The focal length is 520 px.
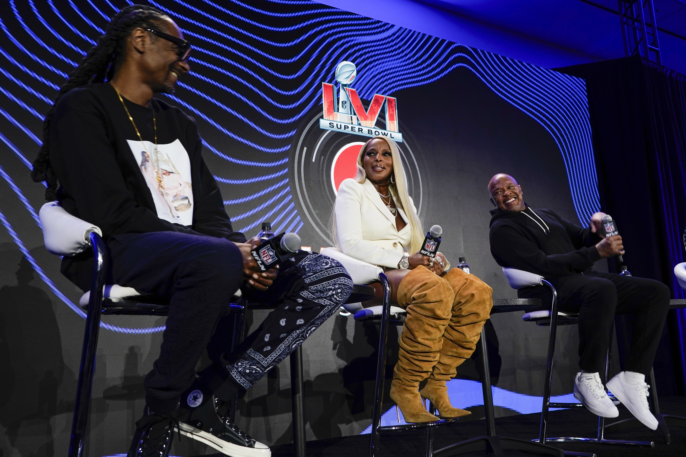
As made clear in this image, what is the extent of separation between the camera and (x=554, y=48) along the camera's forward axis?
5.86m

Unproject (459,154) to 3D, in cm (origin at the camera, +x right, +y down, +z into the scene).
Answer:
(90, -57, 400)

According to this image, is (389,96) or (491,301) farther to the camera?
(389,96)

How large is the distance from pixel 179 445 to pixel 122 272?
5.02 feet

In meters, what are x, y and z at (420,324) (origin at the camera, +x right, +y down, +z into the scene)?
(0.28, 0.35, 1.89)

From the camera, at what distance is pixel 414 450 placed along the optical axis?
2.51 m

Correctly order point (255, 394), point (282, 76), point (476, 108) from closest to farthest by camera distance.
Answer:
1. point (255, 394)
2. point (282, 76)
3. point (476, 108)

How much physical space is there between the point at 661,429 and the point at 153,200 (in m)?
2.54

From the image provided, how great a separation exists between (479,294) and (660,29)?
5.55 metres

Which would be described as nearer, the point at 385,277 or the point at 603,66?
the point at 385,277

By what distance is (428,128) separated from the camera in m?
3.89

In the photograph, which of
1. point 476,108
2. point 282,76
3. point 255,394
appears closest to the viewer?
point 255,394

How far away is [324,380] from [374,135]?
169 cm

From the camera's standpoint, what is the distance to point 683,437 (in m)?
2.57

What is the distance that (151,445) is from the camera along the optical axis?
116cm

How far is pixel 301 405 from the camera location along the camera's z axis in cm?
175

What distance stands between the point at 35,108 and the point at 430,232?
2006 millimetres

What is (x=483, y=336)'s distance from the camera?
2.38m

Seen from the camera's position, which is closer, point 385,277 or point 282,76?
point 385,277

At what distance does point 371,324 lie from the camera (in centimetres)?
317

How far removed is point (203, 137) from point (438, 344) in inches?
70.7

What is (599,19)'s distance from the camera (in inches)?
221

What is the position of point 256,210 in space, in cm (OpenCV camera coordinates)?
(-50, -11, 301)
